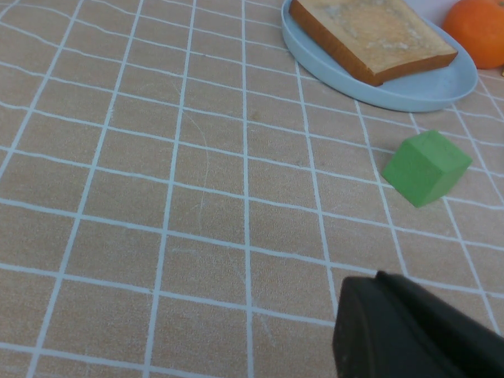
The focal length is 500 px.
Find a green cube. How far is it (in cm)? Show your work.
Pixel: (426, 166)
Endpoints: (403, 195), (448, 139)
Span in pixels = √((448 - 403)² + (195 - 139)²) = 72 px
Physical span ≈ 4.7 cm
Depth = focal length · physical span / span in pixels = 500 · 4.7 / 72 = 32.6 cm
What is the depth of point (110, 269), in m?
0.254
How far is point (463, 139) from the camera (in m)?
0.411
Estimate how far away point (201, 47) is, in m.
0.428
